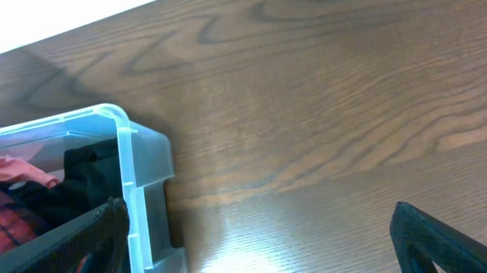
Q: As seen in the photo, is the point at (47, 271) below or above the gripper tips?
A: The point at (47, 271) appears below the gripper tips in the photo.
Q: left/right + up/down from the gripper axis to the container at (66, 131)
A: The sideways and vertical offset from the gripper's axis to the container at (66, 131) is 229 mm left and 65 mm down.
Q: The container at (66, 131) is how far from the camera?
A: The distance between the lens and the container is 310 mm.
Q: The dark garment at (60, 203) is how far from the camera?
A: The distance between the lens and the dark garment at (60, 203) is 366 mm.
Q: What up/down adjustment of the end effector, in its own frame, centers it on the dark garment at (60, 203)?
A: The TCP, moving up or down in the end effector's frame to center on the dark garment at (60, 203), needs to go 180 mm down.
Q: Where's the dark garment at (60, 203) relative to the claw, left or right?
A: The dark garment at (60, 203) lies to the gripper's left.
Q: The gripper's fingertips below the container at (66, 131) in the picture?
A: Yes.
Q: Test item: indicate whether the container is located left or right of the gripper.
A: The container lies to the gripper's left.
